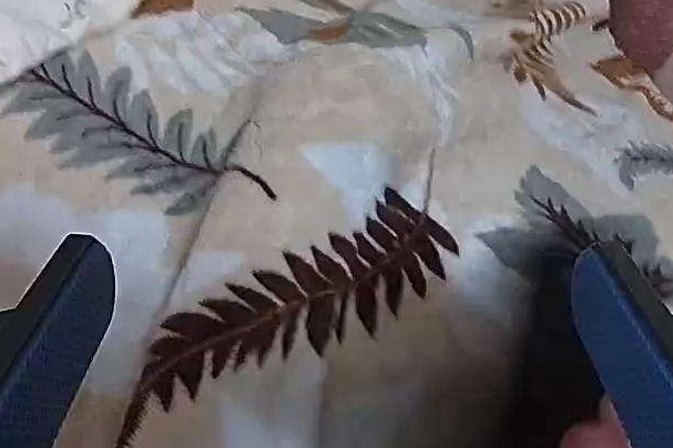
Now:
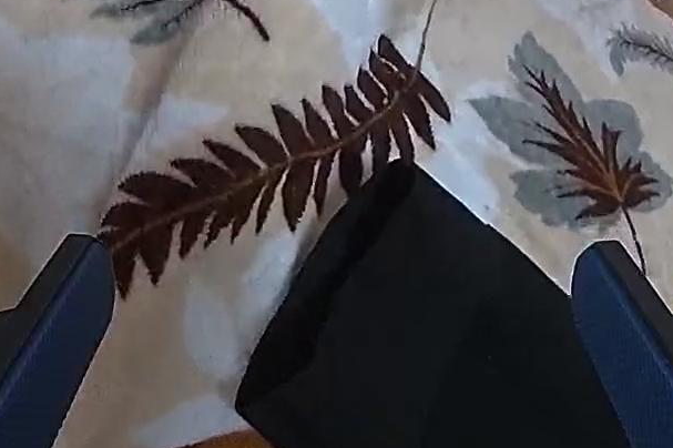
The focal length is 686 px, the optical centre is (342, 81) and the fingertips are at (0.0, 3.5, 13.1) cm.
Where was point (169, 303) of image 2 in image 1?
[206, 415]
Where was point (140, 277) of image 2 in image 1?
[179, 394]
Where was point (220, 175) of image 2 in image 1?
[243, 312]
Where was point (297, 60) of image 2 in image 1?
[303, 214]
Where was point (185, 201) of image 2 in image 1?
[215, 333]
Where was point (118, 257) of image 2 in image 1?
[160, 379]
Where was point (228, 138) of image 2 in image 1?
[248, 281]
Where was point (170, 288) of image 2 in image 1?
[206, 403]
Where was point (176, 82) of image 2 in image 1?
[202, 239]
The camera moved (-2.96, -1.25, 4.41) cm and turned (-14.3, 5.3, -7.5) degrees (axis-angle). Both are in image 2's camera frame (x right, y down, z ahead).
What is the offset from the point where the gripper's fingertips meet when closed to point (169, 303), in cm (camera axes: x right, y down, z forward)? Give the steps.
Same point in image 1: (206, 415)
Lens distortion: too large to triangulate
Depth ≈ 19.2 cm
Right of the camera ≈ -5.2 cm
Down from the camera ≈ 6.6 cm
From the fingertips = (right, down, depth) − fingertips = (-5.2, 6.6, 19.2) − (0.0, 3.5, 13.1) = (-5.2, 3.1, 6.1) cm
Is that point where the fingertips would close? no
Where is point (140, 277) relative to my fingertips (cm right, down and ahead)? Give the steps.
Same point in image 1: (179, 394)
Lens distortion: too large to triangulate
Depth ≈ 18.5 cm
Right of the camera ≈ -5.8 cm
Down from the camera ≈ 5.6 cm
From the fingertips = (right, down, depth) − fingertips = (-5.8, 5.6, 18.5) − (0.0, 3.5, 13.1) = (-5.8, 2.1, 5.4) cm
Is that point where the fingertips would close? no
